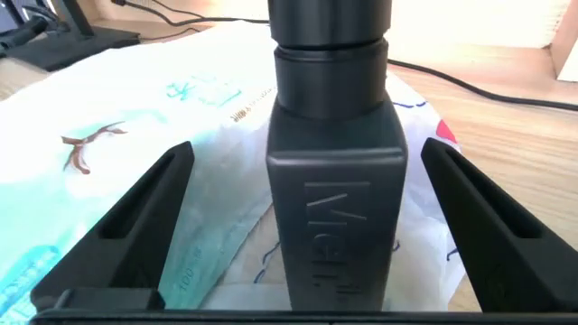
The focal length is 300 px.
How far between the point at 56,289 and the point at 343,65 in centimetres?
7.8

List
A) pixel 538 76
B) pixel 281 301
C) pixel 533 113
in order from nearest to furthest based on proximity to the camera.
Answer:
1. pixel 281 301
2. pixel 533 113
3. pixel 538 76

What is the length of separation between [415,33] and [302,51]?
0.448m

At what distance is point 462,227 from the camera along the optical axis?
95 millimetres

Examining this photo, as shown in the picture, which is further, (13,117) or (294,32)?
(13,117)

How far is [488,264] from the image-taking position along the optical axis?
0.269 feet

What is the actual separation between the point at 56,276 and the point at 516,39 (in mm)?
509

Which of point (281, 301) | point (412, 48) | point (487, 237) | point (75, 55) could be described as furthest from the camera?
point (75, 55)

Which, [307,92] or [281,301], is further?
[281,301]

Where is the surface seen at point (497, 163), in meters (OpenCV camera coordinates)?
(0.152, 0.001, 0.219)

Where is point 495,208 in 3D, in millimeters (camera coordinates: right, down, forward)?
(60, 13, 88)

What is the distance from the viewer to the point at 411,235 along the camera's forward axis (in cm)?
14.8

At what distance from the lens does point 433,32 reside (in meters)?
0.431

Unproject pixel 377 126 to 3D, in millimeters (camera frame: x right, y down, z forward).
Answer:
(21, -9, 73)

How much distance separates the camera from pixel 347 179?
0.070 meters

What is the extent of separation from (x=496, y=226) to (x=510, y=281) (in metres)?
0.014

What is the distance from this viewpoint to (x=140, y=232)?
7.8cm

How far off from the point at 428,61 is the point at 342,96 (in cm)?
36.1

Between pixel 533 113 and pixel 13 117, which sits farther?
pixel 533 113

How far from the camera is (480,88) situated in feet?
1.029

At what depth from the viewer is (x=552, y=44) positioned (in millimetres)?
367

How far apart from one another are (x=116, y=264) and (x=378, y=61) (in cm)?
7.7

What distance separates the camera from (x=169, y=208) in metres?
0.096
